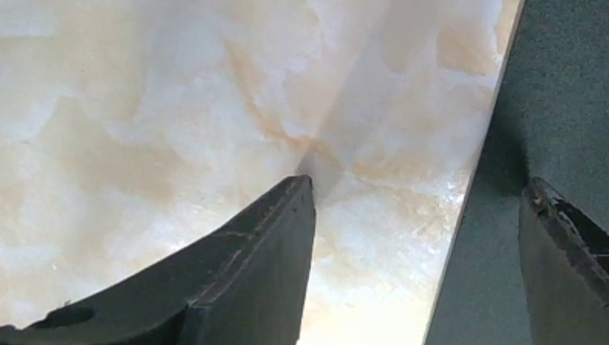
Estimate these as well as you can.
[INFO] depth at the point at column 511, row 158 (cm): 14.6
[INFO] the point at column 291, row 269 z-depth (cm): 12.9
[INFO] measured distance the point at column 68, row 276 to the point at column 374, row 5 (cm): 9.8
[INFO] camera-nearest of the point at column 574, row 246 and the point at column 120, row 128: point at column 574, row 246
